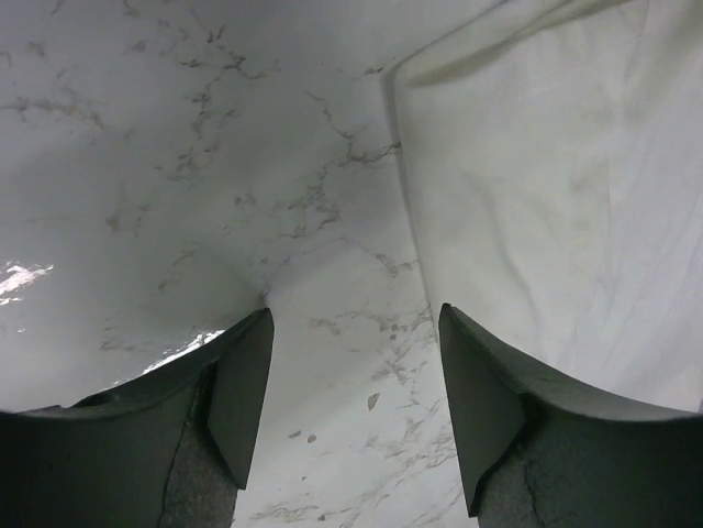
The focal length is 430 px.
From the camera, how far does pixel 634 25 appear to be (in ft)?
0.59

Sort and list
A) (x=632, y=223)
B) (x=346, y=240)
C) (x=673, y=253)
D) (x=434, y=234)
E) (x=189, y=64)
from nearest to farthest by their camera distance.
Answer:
(x=189, y=64), (x=346, y=240), (x=434, y=234), (x=632, y=223), (x=673, y=253)

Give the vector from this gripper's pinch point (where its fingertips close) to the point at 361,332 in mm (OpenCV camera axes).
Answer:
(3, 9, 32)

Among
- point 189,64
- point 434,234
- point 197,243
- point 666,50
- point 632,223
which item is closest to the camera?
point 189,64

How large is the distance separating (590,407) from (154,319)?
11.7 cm

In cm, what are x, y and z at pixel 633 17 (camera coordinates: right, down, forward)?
(11.5, -10.4, 17.8)

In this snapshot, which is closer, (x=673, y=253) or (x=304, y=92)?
(x=304, y=92)

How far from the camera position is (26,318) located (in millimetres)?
111

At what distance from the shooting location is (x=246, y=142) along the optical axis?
0.392 feet

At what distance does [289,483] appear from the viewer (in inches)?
8.06

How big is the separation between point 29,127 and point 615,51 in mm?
212

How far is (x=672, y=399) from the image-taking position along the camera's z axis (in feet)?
1.86

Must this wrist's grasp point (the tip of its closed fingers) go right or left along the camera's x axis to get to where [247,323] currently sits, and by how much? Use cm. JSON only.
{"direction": "left", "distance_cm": 3.0}

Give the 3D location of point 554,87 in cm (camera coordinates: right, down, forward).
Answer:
(8.0, -7.2, 17.3)

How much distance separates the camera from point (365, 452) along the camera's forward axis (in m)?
0.23

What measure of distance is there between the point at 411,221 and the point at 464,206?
27 mm

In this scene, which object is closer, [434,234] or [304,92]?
[304,92]

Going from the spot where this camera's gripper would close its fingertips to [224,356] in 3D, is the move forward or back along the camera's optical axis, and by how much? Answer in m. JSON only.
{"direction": "back", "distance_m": 0.051}

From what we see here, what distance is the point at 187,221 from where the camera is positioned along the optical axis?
0.398ft

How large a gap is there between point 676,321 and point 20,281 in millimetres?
496

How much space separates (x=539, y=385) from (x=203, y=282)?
0.10 metres

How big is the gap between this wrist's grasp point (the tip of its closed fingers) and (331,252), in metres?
0.03

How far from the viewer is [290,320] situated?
15.8cm

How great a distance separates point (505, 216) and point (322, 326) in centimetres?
9.7

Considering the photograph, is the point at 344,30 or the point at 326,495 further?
the point at 326,495

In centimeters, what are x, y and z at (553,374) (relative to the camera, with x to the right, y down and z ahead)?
(4.1, 2.3, 8.9)

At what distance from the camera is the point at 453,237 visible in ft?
0.60
